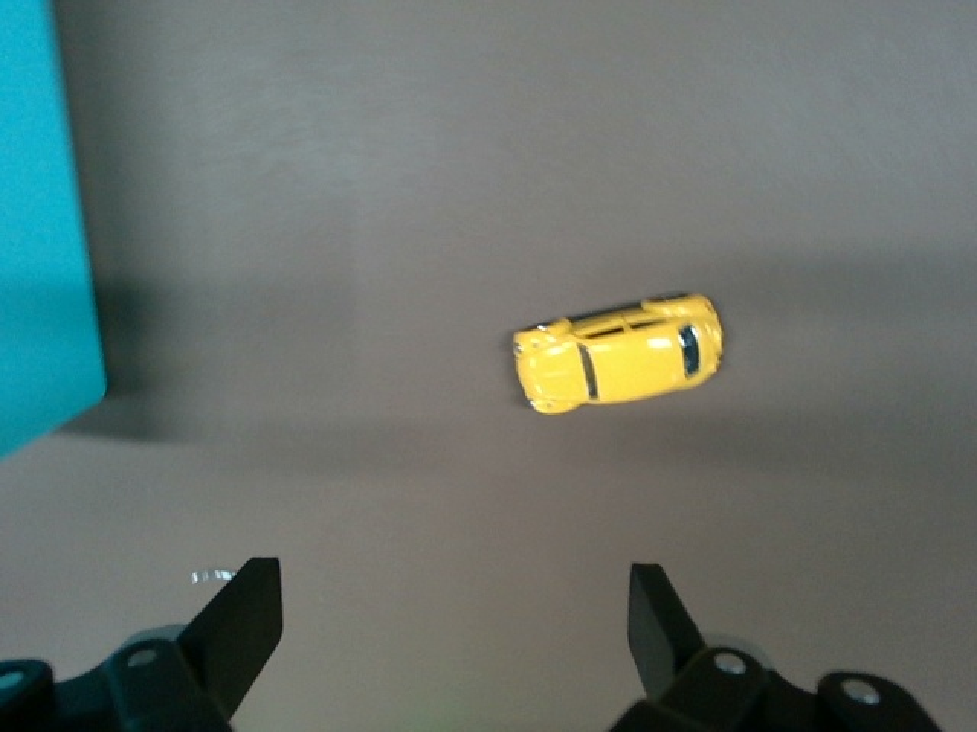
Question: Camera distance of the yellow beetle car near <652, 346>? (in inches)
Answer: About 11.2 inches from the camera.

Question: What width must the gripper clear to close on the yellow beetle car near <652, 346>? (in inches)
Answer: My estimate is 1.9 inches.

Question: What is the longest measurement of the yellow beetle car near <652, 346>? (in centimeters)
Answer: Somewhere around 10.3 centimeters.

